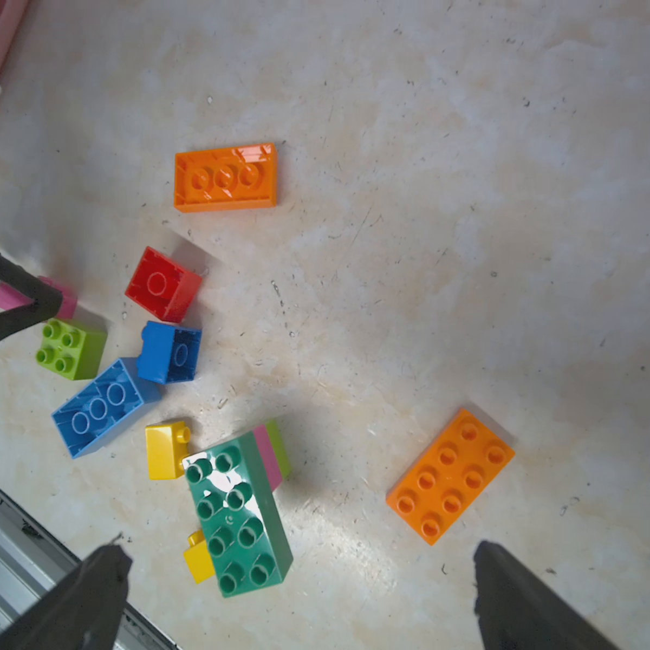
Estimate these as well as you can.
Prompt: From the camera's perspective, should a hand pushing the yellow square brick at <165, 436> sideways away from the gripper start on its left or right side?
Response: right

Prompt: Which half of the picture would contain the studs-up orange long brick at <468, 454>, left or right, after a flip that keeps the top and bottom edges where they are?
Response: left

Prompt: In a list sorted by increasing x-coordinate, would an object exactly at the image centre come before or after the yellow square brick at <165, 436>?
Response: after

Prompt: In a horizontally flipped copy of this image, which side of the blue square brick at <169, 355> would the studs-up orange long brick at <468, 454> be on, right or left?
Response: left

